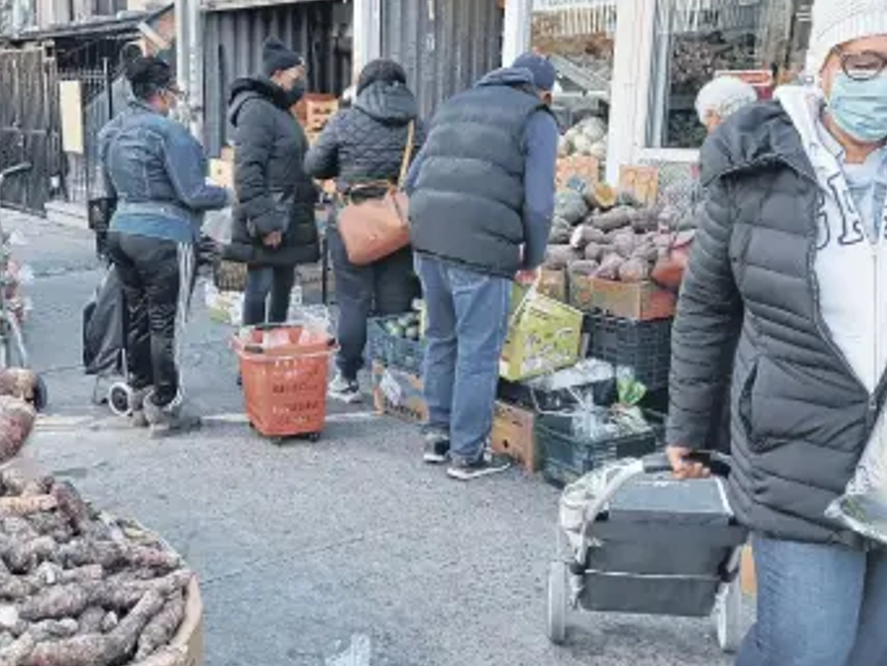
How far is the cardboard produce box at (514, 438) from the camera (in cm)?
546.1
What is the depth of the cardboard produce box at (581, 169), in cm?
752.3
